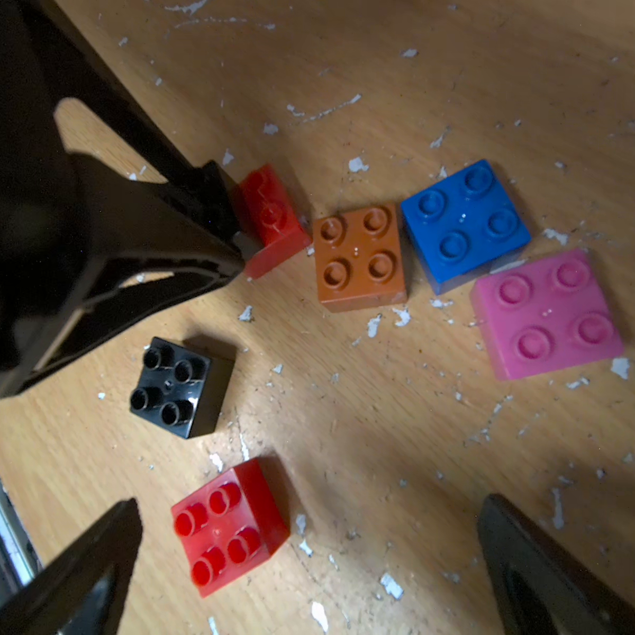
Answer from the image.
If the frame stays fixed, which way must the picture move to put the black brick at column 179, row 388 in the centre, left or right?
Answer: right
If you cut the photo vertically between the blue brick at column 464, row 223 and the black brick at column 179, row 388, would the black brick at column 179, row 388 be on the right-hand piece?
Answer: no
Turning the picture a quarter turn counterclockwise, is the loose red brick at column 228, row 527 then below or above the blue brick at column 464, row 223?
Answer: below
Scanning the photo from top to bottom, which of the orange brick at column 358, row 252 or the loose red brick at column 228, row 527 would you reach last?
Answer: the loose red brick
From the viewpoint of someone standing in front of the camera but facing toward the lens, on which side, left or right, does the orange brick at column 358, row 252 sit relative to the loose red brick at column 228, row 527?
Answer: left
